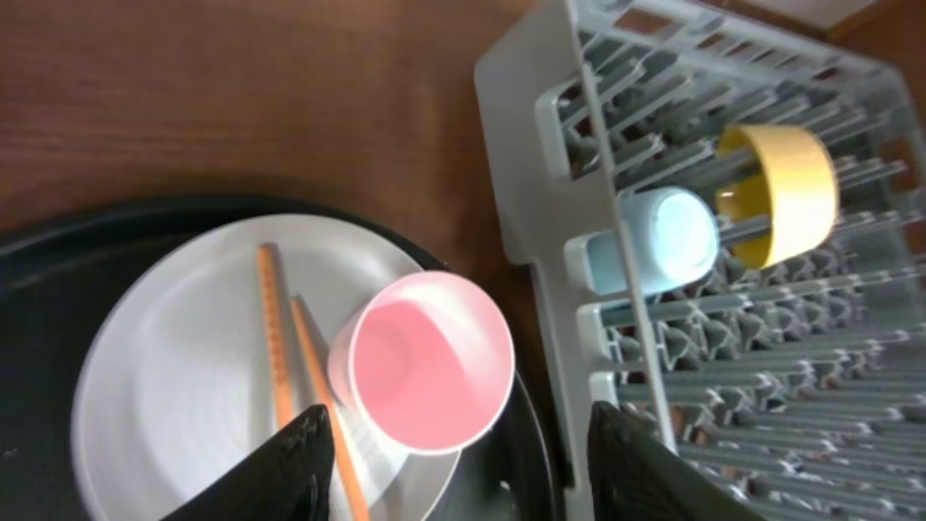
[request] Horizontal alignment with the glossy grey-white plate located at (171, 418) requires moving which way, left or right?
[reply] left
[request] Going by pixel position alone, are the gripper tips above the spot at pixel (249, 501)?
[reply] yes
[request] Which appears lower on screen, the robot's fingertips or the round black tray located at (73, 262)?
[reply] the robot's fingertips
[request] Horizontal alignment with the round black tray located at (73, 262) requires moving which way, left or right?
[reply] left
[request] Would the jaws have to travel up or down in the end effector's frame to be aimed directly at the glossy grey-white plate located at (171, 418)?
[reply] down
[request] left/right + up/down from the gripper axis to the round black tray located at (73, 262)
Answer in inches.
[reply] left: 7 in, then down: 1 in
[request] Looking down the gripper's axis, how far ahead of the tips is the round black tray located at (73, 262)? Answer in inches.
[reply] 5 in
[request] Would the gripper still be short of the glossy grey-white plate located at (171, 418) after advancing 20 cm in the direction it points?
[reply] no
